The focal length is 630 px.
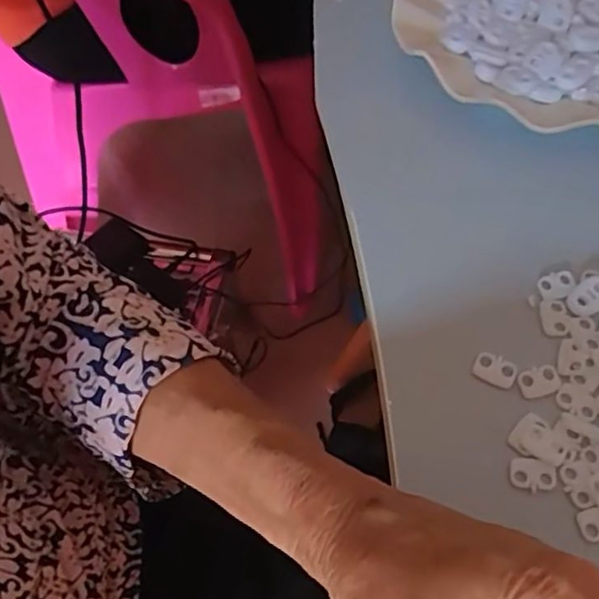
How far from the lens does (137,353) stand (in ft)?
0.90

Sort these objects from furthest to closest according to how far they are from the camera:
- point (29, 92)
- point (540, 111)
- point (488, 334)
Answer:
point (29, 92), point (540, 111), point (488, 334)

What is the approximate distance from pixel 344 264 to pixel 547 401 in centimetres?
77.1

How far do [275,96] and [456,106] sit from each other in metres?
0.56

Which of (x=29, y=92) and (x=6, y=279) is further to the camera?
(x=29, y=92)

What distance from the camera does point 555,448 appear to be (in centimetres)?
24.4

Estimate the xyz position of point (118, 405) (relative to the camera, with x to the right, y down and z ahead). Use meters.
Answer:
(-0.075, 0.045, 0.268)

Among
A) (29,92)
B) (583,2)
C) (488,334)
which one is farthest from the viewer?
(29,92)

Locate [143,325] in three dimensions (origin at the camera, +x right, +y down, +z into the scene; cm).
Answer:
(-6.9, 1.2, 28.7)

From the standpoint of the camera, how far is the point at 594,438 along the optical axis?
0.25m

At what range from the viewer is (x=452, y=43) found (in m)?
0.35

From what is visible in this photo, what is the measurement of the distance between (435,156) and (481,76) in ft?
0.17

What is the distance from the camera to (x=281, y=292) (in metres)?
1.08

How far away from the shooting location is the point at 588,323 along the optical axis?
0.27 m

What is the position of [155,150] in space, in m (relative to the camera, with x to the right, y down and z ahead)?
(-0.348, -0.363, 1.594)

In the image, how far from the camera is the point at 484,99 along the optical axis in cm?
31.8

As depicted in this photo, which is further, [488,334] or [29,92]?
[29,92]

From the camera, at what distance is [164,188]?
1650 mm

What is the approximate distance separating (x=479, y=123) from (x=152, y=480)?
247 millimetres

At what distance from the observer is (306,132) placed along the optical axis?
0.87 meters

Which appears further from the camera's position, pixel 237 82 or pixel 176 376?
pixel 237 82

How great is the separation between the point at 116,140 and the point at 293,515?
1574 mm
